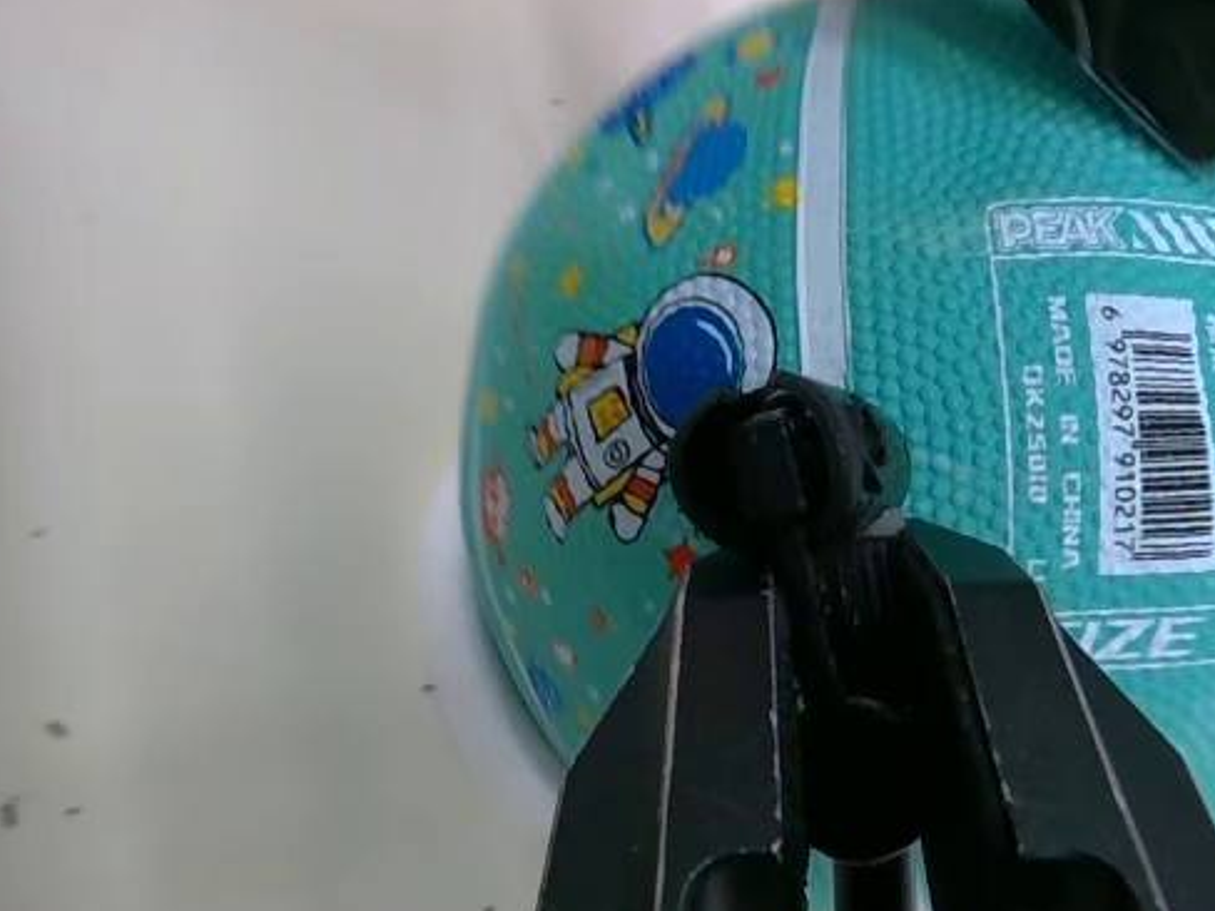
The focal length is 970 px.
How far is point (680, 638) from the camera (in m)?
0.076
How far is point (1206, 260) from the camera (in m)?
0.115
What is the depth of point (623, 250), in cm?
12.7
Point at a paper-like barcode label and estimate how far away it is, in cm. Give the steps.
Location: (1154, 429)
Edge pixels: (1147, 297), (1161, 570)
Size in pixels = √((1161 - 1147)² + (570 - 297)²) = 273 px
Real size ≈ 3.1 cm
Distance = focal length × real size / size in pixels = 970 × 3.1 / 273 = 11.0 cm
